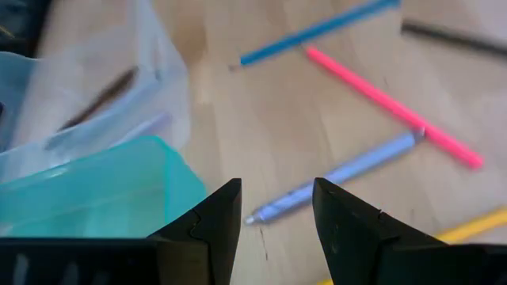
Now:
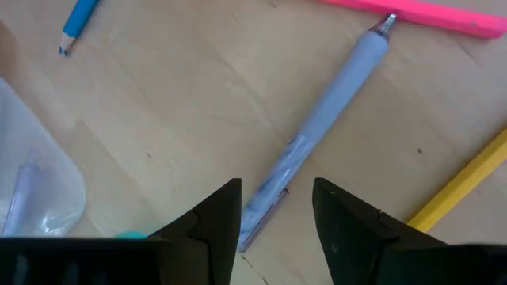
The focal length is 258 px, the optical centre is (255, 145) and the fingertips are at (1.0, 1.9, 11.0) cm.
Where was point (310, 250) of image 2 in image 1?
[313, 243]
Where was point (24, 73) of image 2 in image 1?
[199, 68]
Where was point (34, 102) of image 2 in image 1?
[194, 83]
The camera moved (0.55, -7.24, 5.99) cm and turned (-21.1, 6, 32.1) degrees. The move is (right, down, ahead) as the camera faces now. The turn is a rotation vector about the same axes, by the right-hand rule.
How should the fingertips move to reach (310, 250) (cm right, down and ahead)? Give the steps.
Match in image 1: (313, 243)
Lens distortion: small
With the camera's turn undone = (313, 243) rotated by (21.1, -6, -32.1) degrees = (299, 112)
Shift in y = 112 - 250 = -138 px
Pixels from centre = 112 - 145 = -33 px
Depth = (focal length * move down - pixels from centre * move ahead) / shift = (258 * (-7.24) - (-33) * 5.99) / (-138) = (-1867.92 - (-197.67)) / (-138) = -1670.25 / (-138) = 12.1 cm
Right of the camera = (x - centre x) * depth / focal length = (310 - 255) * 12.1 / 258 = 2.6 cm
Down from the camera = (y - centre y) * depth / focal length = (250 - 145) * 12.1 / 258 = 4.9 cm
From the fingertips = (right, down, depth) - fingertips = (2.6, 4.9, 12.1) - (1.0, 1.9, 11.0) = (1.6, 3.0, 1.1) cm
Between the fingers? no
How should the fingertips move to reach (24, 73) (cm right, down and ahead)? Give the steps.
Match in image 1: (199, 68)
Lens distortion: small
With the camera's turn undone = (199, 68) rotated by (21.1, -6, -32.1) degrees = (89, 10)
Shift in x = 89 - 24 = 65 px
Pixels from centre = 89 - 255 = -166 px
Depth = (focal length * move right - pixels from centre * move ahead) / shift = (258 * 0.55 - (-166) * 5.99) / 65 = (141.9 - (-994.34)) / 65 = 1136.24 / 65 = 17.5 cm
Right of the camera ~ -16.0 cm
Down from the camera ~ -5.0 cm
From the fingertips = (right, down, depth) - fingertips = (-16.0, -5.0, 17.5) - (1.0, 1.9, 11.0) = (-17.0, -6.9, 6.5) cm
Between the fingers? no
